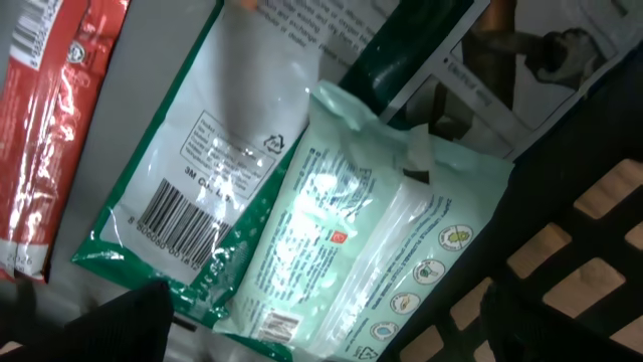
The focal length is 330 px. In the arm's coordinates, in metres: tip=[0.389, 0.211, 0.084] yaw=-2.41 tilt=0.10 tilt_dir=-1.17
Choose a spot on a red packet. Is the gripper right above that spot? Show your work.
Red packet: pixel (50, 111)
Going straight down, the gripper lands at: (319, 243)
Error right in the picture: about -0.106 m
Error up in the picture: about 0.045 m
Picture right, in the arm's axes = (cos(yaw), sin(yaw)) = (cos(-2.41), sin(-2.41)) = (-0.744, -0.668)
Picture up, in the arm's axes = (-sin(yaw), cos(yaw)) = (0.668, -0.744)
Move = error right * picture right + error up * picture up = -0.106 * (-0.744, -0.668) + 0.045 * (0.668, -0.744) = (0.109, 0.037) m
Target = tip + move = (0.389, 0.211) + (0.109, 0.037) = (0.498, 0.248) m
Length of the move = sqrt(0.109^2 + 0.037^2) = 0.115 m
Lined up (within 0.02 m)? 0.115 >= 0.02, so no
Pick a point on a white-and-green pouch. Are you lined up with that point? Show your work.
White-and-green pouch: pixel (201, 151)
Going straight down, the gripper lands at: (319, 243)
Error right in the picture: about -0.049 m
Error up in the picture: about 0.029 m
Picture right, in the arm's axes = (cos(yaw), sin(yaw)) = (cos(-2.41), sin(-2.41)) = (-0.744, -0.668)
Picture up, in the arm's axes = (-sin(yaw), cos(yaw)) = (0.668, -0.744)
Move = error right * picture right + error up * picture up = -0.049 * (-0.744, -0.668) + 0.029 * (0.668, -0.744) = (0.056, 0.011) m
Target = tip + move = (0.389, 0.211) + (0.056, 0.011) = (0.445, 0.222) m
Length of the move = sqrt(0.056^2 + 0.011^2) = 0.057 m
Lined up (within 0.02 m)? 0.057 >= 0.02, so no
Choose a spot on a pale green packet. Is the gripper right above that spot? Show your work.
Pale green packet: pixel (372, 221)
Going straight down, the gripper lands at: (319, 243)
Error right in the picture: about 0.019 m
Error up in the picture: about 0.010 m
Picture right, in the arm's axes = (cos(yaw), sin(yaw)) = (cos(-2.41), sin(-2.41)) = (-0.744, -0.668)
Picture up, in the arm's axes = (-sin(yaw), cos(yaw)) = (0.668, -0.744)
Move = error right * picture right + error up * picture up = 0.019 * (-0.744, -0.668) + 0.010 * (0.668, -0.744) = (-0.007, -0.020) m
Target = tip + move = (0.389, 0.211) + (-0.007, -0.020) = (0.382, 0.191) m
Length of the move = sqrt((-0.007)^2 + (-0.020)^2) = 0.021 m
Lined up (within 0.02 m)? 0.021 >= 0.02, so no
